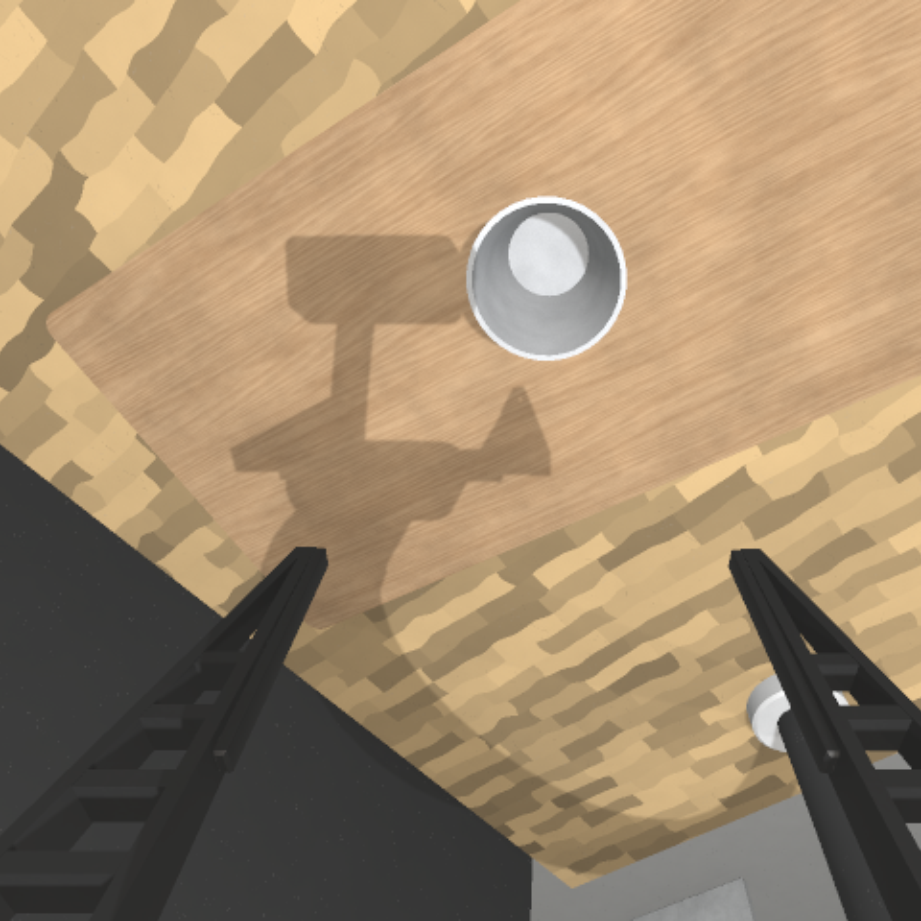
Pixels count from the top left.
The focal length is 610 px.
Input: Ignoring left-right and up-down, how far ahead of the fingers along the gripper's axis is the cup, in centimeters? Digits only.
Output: 32.9
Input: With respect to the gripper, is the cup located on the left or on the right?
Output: right
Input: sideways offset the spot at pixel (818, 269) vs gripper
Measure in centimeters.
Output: 19.2 to the right
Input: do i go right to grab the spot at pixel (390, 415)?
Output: No
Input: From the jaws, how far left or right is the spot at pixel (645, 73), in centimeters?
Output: 6.8 to the right
